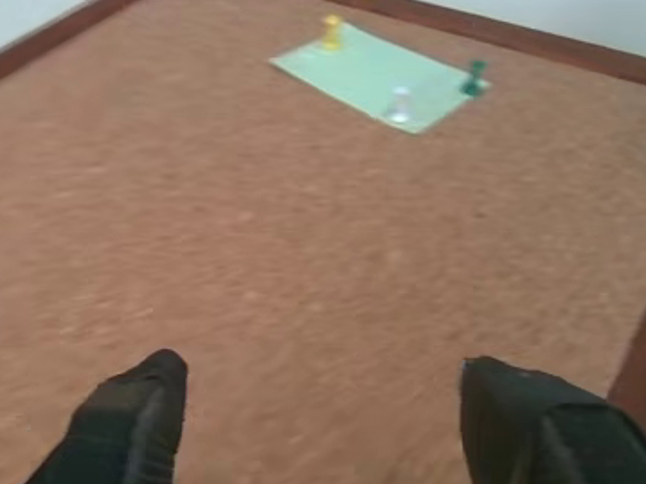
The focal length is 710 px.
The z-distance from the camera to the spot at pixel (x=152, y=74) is 30.2 centimetres.
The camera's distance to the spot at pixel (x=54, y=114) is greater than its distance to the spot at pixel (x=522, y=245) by 5.3 centimetres.
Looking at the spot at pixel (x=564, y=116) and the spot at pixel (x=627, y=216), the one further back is the spot at pixel (x=564, y=116).
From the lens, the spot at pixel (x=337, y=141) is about 26.6 centimetres away.
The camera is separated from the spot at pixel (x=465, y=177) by 25.2 centimetres.
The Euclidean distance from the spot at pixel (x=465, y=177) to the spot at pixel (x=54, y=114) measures 16.0 centimetres.
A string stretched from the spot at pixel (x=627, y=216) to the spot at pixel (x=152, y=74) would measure 19.3 centimetres.
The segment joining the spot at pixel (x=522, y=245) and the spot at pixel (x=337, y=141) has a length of 8.0 centimetres.
